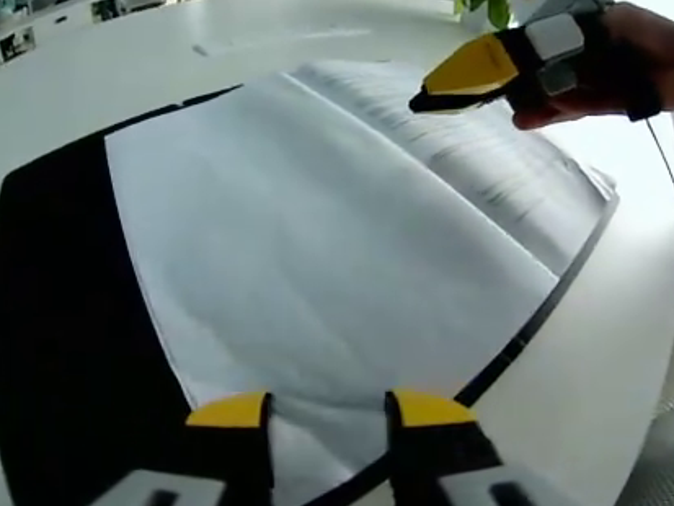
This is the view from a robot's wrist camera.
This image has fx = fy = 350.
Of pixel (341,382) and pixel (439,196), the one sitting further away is pixel (439,196).
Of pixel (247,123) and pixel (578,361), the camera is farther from pixel (247,123).
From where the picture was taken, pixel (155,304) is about 5.6 inches away.
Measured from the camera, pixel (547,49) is 5.1 inches away.
